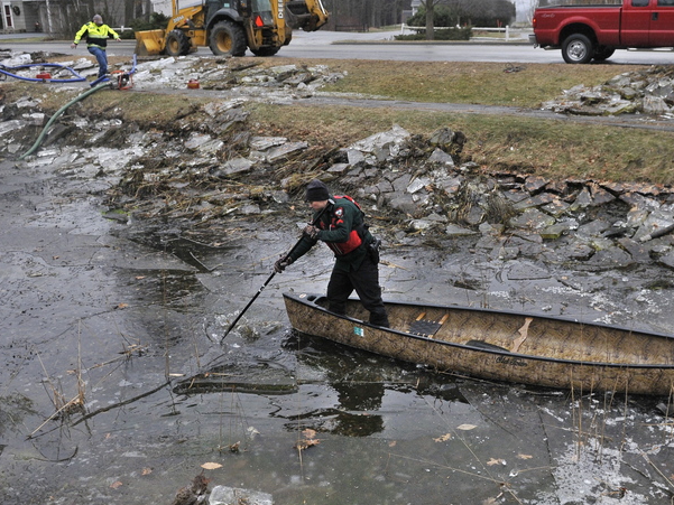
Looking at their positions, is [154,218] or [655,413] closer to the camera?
[655,413]

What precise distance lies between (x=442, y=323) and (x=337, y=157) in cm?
710

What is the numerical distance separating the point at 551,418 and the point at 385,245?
5500 mm

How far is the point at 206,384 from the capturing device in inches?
312

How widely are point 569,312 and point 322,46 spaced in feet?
79.5

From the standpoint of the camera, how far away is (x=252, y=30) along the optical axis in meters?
22.3

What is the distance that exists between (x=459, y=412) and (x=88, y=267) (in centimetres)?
681

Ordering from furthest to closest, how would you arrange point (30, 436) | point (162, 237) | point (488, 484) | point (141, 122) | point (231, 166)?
point (141, 122) > point (231, 166) > point (162, 237) > point (30, 436) > point (488, 484)

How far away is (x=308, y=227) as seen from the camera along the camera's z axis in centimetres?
785

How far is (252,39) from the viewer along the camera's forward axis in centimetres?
2251

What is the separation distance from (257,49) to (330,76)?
4.20 m

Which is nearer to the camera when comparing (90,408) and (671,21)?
(90,408)

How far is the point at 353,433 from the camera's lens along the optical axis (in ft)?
22.6

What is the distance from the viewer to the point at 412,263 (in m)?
11.2

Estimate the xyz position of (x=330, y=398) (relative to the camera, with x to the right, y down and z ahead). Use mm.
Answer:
(-63, 1493, 7564)

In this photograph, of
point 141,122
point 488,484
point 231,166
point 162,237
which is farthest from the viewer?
point 141,122

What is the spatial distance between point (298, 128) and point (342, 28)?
39171 millimetres

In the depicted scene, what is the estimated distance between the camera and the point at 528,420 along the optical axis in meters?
6.83

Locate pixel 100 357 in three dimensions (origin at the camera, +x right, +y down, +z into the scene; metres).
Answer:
(-2.66, 1.19, 8.58)

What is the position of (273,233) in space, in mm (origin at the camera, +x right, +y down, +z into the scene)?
(-1086, -329, 12759)

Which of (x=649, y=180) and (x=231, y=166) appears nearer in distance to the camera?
(x=649, y=180)

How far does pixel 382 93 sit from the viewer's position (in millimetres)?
18151

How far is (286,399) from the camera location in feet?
24.9
